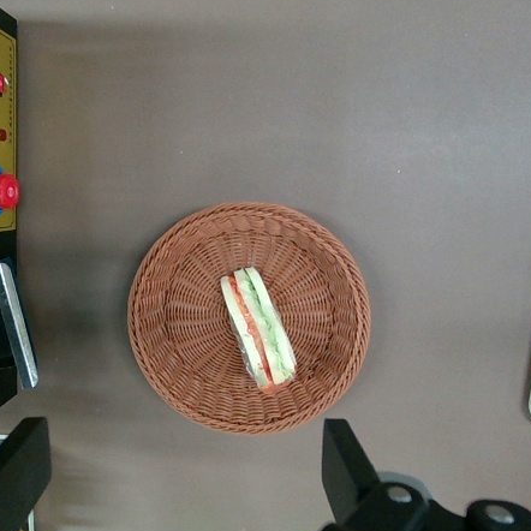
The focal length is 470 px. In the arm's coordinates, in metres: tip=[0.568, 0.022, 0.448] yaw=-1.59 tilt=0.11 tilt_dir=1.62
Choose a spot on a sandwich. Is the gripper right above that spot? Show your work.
Sandwich: at (264, 345)
Where the gripper would land: (248, 258)
Offset right in the picture ~ 0.022 m
Offset up in the picture ~ -0.091 m
Picture right, in the arm's axes = (cos(yaw), sin(yaw)) = (cos(-1.59), sin(-1.59)) = (-0.019, -1.000)
Picture up, in the arm's axes = (-sin(yaw), cos(yaw)) = (1.000, -0.019)
Move = offset right * picture right + offset up * picture up = 0.022 * (-0.019, -1.000) + (-0.091) * (1.000, -0.019) = (-0.091, -0.020) m
Goal = tip + move = (0.568, 0.022) + (-0.091, -0.020) = (0.477, 0.002) m
Distance to move = sqrt((-0.091)**2 + (-0.020)**2) = 0.093 m
Lined up (within 0.02 m)? 0.093 >= 0.02, so no
